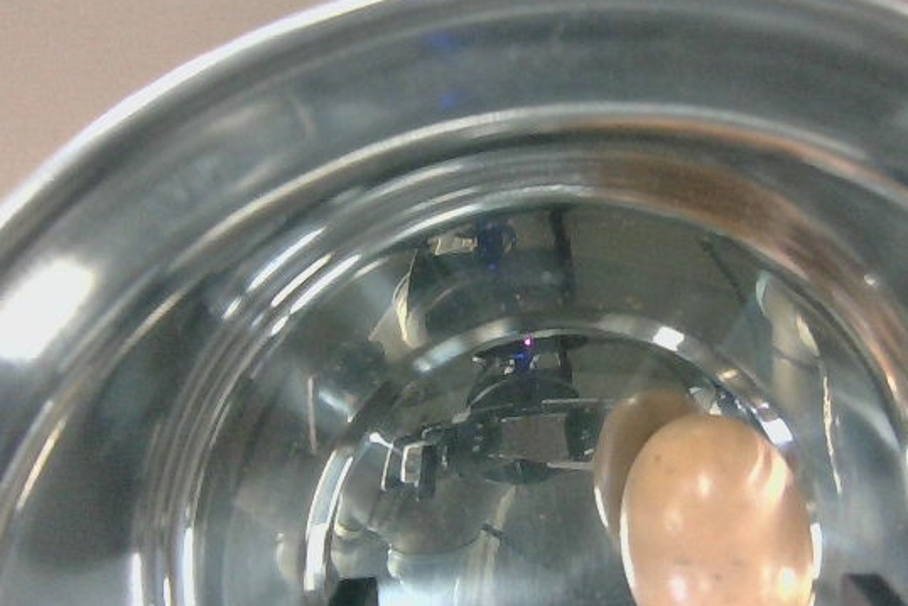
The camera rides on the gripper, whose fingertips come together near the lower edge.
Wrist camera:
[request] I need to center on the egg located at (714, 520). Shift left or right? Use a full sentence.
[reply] Relative to the end effector, the egg located at (714, 520) falls on the right.
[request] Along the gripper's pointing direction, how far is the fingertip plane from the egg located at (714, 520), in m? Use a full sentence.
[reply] The remaining forward travel before the fingers are even with the egg located at (714, 520) is 0.007m.
